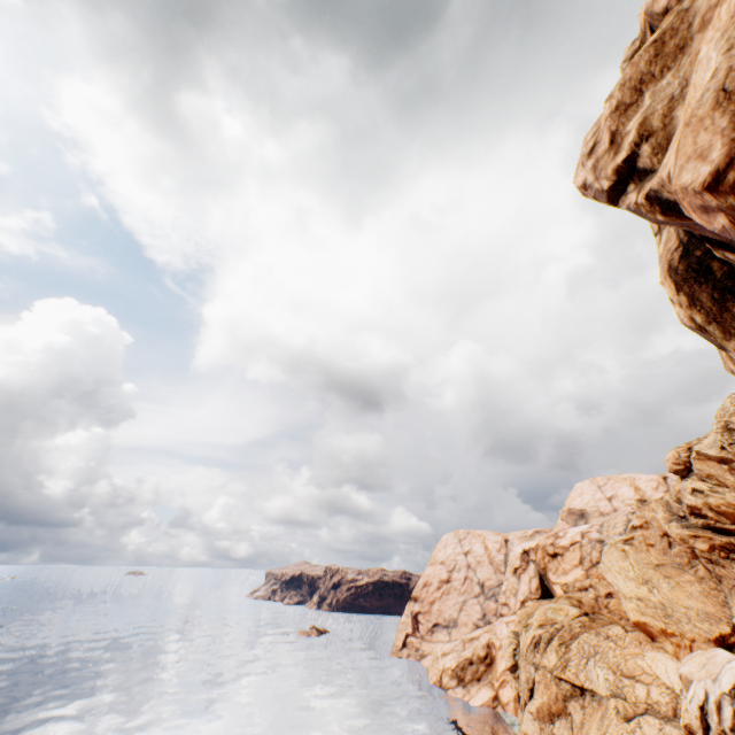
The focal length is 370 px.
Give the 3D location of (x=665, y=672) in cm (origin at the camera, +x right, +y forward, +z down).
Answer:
(3244, 4000, 3319)

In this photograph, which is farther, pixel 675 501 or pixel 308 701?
pixel 308 701

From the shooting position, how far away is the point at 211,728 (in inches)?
1876

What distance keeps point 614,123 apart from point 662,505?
50.5 meters

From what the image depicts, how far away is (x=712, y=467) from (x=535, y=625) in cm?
3425

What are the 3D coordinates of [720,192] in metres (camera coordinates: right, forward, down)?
(3.81, 3.97, -1.89)

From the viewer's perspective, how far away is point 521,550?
79125mm

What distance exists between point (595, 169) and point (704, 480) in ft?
135

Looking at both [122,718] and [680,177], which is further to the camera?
[122,718]

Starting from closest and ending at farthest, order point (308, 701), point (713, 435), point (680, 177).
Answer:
point (680, 177) < point (713, 435) < point (308, 701)

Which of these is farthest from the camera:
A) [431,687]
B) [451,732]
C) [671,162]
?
[431,687]

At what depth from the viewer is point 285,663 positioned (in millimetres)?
76062

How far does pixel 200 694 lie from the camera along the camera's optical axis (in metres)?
58.6

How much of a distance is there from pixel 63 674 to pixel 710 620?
97040mm

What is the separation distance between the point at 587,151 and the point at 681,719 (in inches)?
2066

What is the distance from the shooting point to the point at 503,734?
160 feet

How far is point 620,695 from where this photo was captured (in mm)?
39625

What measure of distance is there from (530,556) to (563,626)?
28.0 m

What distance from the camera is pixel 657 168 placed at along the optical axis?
21.2 feet

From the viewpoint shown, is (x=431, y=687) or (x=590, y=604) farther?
(x=431, y=687)

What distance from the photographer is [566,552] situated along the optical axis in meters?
67.2

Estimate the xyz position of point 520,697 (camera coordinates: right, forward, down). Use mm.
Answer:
(20938, 50188, 45090)

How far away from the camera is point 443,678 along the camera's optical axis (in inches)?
2569
